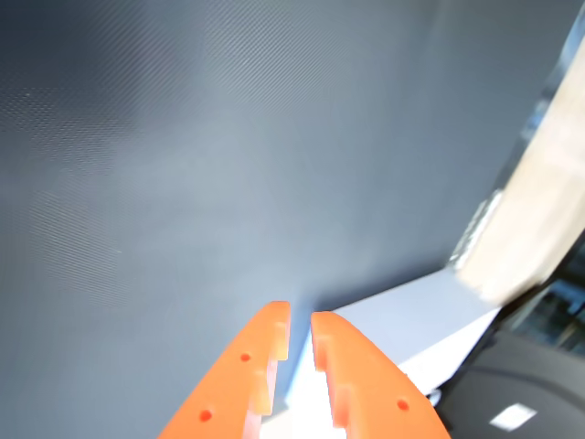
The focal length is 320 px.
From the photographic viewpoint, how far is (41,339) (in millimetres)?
203

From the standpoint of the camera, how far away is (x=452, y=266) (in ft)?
1.60

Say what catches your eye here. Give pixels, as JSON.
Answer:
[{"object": "box", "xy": [411, 315]}]

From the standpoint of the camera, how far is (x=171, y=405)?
1.028ft

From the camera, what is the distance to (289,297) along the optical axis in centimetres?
31.4
